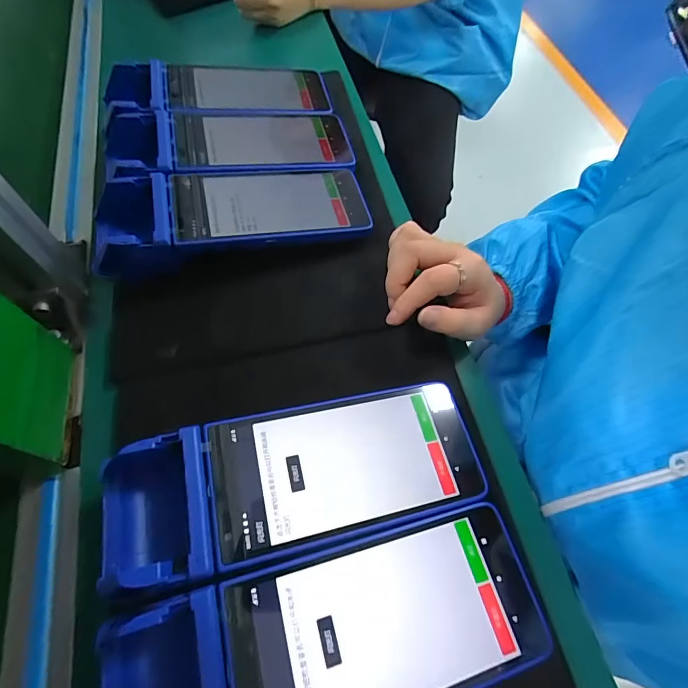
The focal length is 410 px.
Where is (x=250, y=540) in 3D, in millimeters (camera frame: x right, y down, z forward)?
(-49, 104, 218)

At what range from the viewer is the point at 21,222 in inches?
10.89

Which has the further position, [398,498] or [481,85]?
[481,85]

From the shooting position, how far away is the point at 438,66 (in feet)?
2.52

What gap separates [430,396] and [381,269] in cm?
13.1

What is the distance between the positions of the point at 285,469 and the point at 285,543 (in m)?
0.04

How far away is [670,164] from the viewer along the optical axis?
228mm

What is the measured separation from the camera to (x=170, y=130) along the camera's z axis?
1.192ft

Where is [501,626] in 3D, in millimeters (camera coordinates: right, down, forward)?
(82, 148, 215)

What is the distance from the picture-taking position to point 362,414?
26.4 centimetres

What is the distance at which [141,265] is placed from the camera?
0.31 metres

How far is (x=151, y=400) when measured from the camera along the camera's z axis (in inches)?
11.82

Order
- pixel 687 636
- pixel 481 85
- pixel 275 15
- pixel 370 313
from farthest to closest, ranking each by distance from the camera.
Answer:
pixel 481 85 > pixel 275 15 > pixel 370 313 > pixel 687 636

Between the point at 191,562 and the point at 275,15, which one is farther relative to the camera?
the point at 275,15

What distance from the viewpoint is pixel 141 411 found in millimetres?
296

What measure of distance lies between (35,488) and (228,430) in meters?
0.15

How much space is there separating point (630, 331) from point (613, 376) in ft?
0.09

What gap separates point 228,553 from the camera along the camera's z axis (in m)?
0.21

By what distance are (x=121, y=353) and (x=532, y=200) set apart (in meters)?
2.78

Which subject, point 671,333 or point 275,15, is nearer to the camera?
point 671,333

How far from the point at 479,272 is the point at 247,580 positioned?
0.24 m

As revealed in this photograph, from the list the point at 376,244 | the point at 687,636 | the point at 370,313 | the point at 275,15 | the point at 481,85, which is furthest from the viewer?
the point at 481,85

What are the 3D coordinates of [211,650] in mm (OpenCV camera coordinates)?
(-62, 143, 192)
